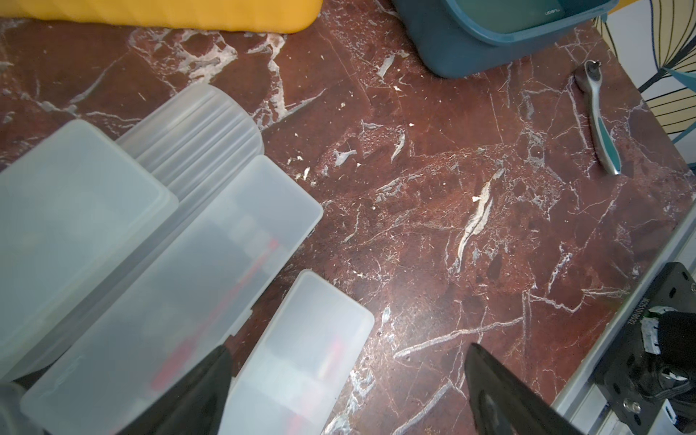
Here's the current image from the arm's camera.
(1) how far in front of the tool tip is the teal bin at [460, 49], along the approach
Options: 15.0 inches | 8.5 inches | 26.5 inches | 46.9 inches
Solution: 8.5 inches
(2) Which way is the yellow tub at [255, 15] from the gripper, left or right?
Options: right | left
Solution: left
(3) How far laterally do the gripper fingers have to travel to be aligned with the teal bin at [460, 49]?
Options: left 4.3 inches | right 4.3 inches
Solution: right 4.3 inches
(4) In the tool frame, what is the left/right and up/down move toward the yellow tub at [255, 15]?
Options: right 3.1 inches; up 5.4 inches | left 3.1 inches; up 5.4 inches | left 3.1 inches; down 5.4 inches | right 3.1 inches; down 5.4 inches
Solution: left 3.1 inches; up 5.4 inches
